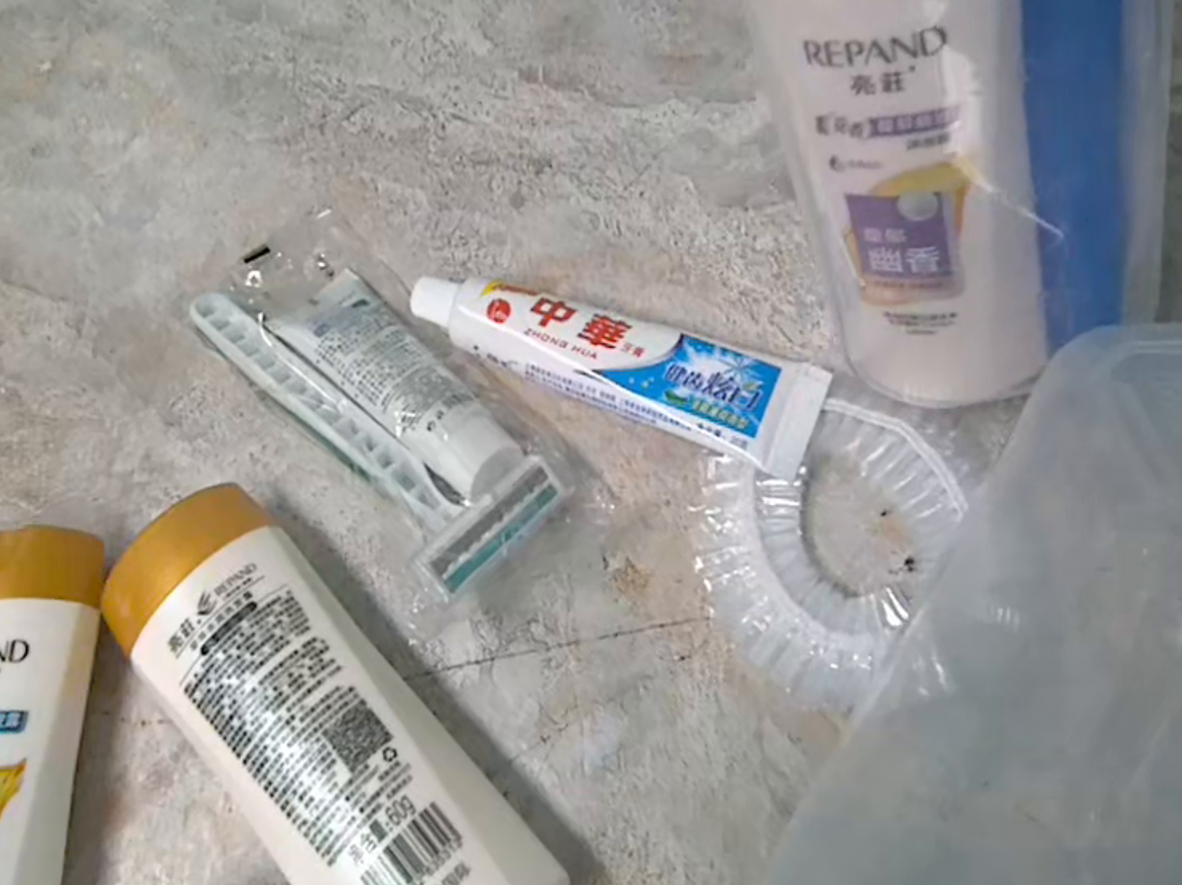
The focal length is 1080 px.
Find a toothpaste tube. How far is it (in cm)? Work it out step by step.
Location: (647, 371)
Opposite edges: (419, 318), (813, 425)
Apparent span = √((813 - 419)² + (425 - 318)²) = 408 px
Physical span ≈ 10.3 cm
Depth = focal length · physical span / apparent span = 1080 · 10.3 / 408 = 27.3 cm
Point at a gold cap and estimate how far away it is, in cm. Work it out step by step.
Location: (218, 512)
Opposite edges: (105, 621), (244, 492)
Apparent span = √((244 - 105)² + (621 - 492)²) = 190 px
Physical span ≈ 4.3 cm
Depth = focal length · physical span / apparent span = 1080 · 4.3 / 190 = 24.4 cm
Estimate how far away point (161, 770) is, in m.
0.250
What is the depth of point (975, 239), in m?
0.206
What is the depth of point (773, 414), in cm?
25.3
